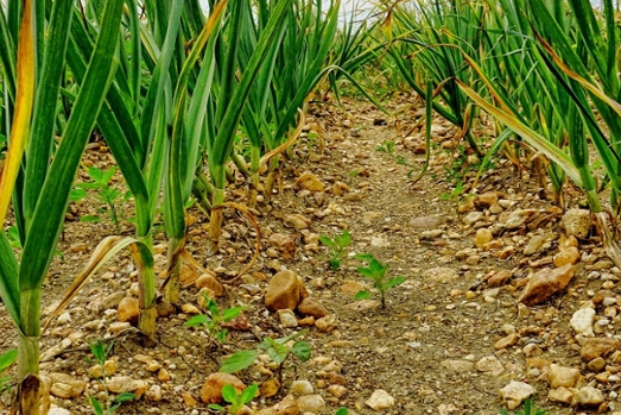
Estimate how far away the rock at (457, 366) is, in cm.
129.5
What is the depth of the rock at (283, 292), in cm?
149.2
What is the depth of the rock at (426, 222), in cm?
209.4
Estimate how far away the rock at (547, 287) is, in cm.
143.8
